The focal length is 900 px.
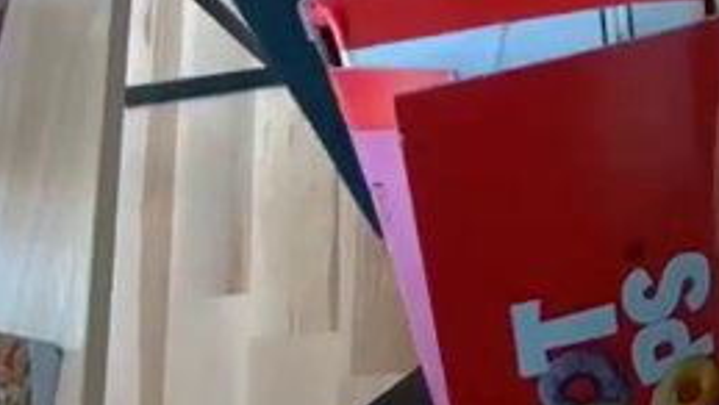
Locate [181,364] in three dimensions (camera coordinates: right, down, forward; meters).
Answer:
(-0.084, 0.080, 0.463)

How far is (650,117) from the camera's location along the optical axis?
0.222 feet

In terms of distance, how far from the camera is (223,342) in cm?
45.9

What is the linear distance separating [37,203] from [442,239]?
11.16 inches

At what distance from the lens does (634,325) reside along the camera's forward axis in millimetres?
72

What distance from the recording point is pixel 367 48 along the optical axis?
3.05 inches

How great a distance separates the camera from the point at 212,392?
1.487 feet

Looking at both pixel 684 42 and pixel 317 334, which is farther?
pixel 317 334

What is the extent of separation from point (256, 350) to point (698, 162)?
0.397 m

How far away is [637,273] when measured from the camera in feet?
0.232

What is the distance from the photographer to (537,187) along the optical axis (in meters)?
0.070

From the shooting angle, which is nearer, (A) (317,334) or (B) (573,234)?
(B) (573,234)

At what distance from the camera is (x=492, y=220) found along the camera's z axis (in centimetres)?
7.1

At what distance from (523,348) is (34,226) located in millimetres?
284

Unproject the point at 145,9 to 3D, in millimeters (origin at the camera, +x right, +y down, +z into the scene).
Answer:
(-114, -107, 533)

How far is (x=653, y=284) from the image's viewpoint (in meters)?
0.071

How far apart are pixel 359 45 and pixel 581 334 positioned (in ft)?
0.100

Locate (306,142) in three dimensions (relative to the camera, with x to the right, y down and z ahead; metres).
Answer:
(-0.024, -0.030, 0.474)

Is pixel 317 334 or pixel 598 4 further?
pixel 317 334

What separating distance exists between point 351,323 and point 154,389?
10.5cm

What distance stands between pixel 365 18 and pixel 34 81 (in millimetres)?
294
